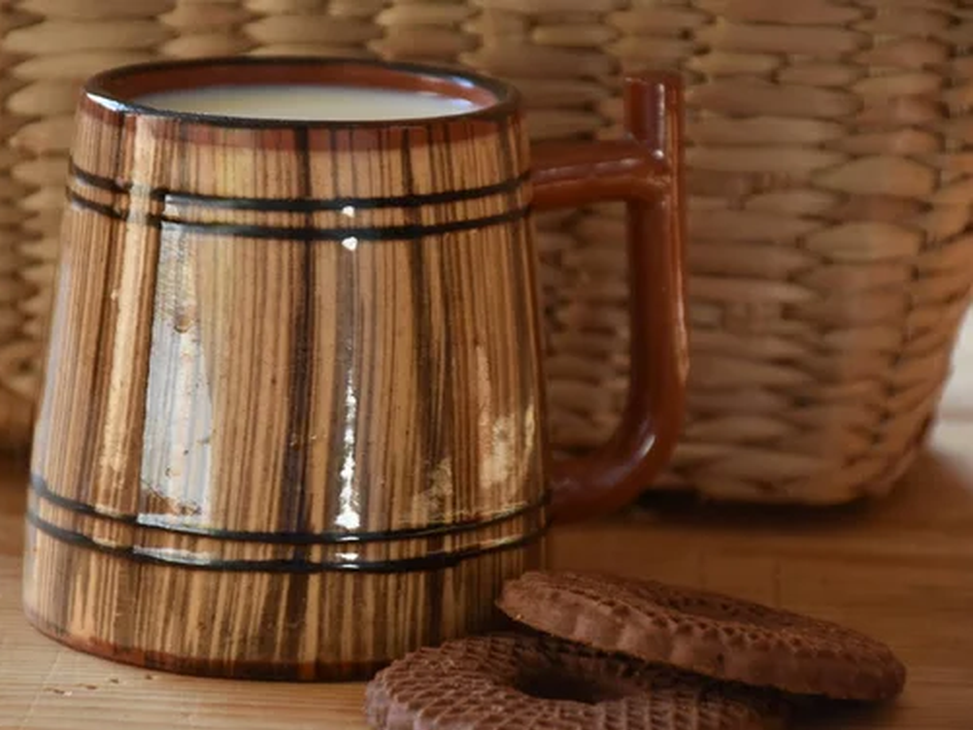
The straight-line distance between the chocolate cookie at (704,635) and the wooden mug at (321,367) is 78 millimeters.
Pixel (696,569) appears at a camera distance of 609 millimeters.
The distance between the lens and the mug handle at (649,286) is 578 millimeters.
